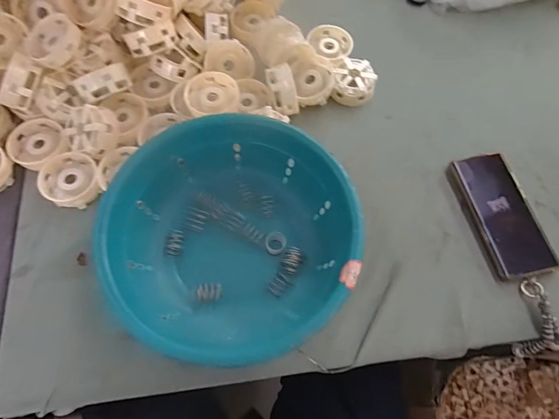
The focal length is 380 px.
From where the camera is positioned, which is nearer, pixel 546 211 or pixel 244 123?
pixel 244 123

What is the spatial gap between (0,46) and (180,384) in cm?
46.7

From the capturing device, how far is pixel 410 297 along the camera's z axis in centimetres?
44.8

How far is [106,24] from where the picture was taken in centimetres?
49.2

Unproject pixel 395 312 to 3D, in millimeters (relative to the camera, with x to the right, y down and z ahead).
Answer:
(136, 121, 441)

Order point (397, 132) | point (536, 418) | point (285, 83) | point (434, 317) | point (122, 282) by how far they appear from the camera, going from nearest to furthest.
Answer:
point (122, 282) → point (434, 317) → point (285, 83) → point (397, 132) → point (536, 418)

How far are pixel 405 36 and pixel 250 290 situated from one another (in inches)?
20.20

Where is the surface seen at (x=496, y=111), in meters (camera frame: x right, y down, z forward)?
(0.326, -0.147, 0.565)

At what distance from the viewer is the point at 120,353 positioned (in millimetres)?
417

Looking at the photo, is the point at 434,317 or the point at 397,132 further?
the point at 397,132

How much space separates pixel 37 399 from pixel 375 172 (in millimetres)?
476

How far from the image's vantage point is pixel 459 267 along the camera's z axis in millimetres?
466

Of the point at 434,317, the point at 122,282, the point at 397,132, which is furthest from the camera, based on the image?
the point at 397,132

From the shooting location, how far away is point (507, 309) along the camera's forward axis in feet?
1.477

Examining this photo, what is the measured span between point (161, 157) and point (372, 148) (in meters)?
0.293

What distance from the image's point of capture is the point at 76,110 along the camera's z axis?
466 millimetres

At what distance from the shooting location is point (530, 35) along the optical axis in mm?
640

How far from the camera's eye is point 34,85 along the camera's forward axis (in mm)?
460

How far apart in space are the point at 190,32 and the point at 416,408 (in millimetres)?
742

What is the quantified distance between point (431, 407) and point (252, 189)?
543 millimetres

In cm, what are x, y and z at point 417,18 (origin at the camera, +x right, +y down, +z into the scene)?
(24.1, -33.3, 65.4)

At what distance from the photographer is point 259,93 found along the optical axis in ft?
1.793

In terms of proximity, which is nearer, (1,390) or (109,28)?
(1,390)
